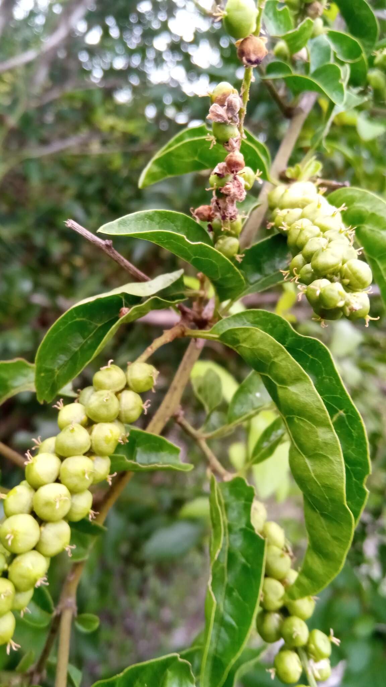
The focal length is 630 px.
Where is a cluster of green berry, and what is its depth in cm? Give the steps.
Pixel: (321, 253)
Edge pixels: (285, 185), (366, 324)
Apparent span = √((366 − 285)² + (324 − 185)²) = 161 px
Physical span ≈ 3.2 cm
Distance from the camera = focal length × physical span / apparent span = 630 × 3.2 / 161 = 12.5 cm
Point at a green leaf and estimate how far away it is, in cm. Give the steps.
Pixel: (306, 442)
Edge pixels: (262, 312), (336, 574)
Apparent span = √((336 − 262)² + (574 − 312)²) = 272 px
Physical span ≈ 5.5 cm
Distance from the camera = focal length × physical span / apparent span = 630 × 5.5 / 272 = 12.7 cm
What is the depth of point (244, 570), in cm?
14.3
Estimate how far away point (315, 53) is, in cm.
17.0
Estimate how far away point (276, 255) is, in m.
0.156
